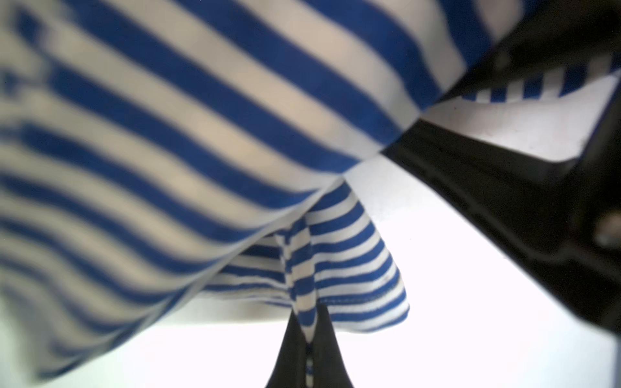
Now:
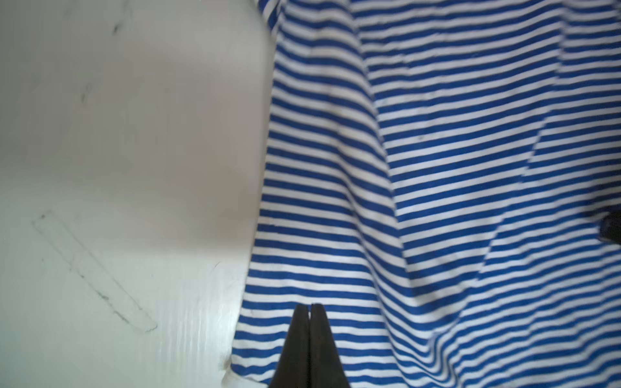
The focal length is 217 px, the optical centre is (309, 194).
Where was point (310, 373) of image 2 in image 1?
on the gripper
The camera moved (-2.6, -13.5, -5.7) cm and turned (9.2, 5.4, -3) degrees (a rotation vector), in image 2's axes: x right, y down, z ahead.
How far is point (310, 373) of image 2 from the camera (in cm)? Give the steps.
Match in image 1: it moves with the camera, so can't triangulate
Depth ≈ 6.2 cm
